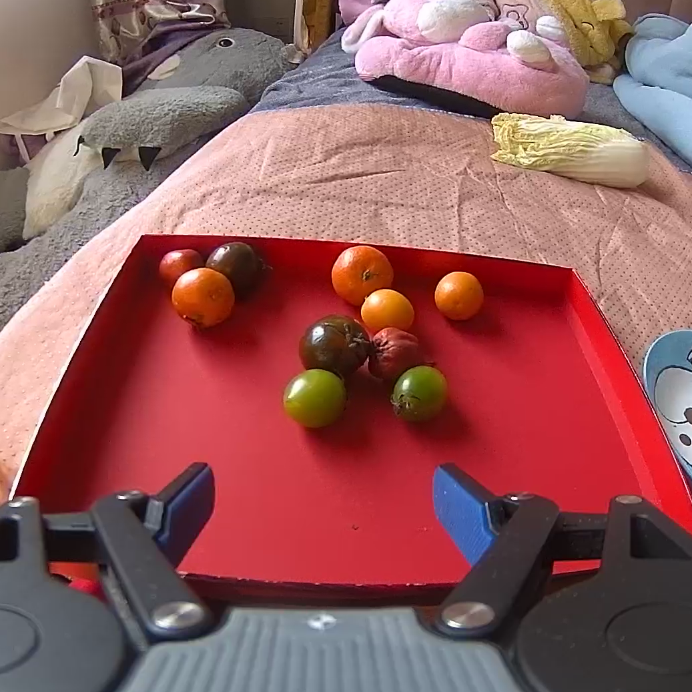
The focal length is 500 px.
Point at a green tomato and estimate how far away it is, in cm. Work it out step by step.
Location: (314, 397)
Edge pixels: (283, 398), (346, 398)
Size in pixels = 346 - 283 = 63 px
Actual size: about 3.2 cm
Distance = focal length * actual size / size in pixels = 500 * 3.2 / 63 = 25.4 cm
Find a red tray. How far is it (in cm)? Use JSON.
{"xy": [317, 512], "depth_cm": 23.0}
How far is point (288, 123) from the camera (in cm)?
56.8
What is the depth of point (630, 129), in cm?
74.3
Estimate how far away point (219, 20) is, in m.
1.222
